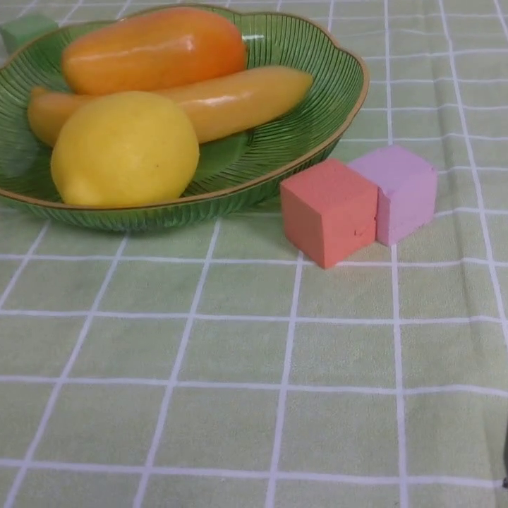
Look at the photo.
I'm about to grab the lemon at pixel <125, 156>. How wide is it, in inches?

2.8 in

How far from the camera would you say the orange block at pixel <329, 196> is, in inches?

12.1 in

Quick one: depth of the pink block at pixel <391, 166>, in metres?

0.325 m

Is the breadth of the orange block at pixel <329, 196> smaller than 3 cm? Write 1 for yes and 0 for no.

0

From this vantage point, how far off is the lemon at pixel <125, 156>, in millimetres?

299 mm

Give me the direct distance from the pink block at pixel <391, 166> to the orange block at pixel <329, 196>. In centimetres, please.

4.1 cm

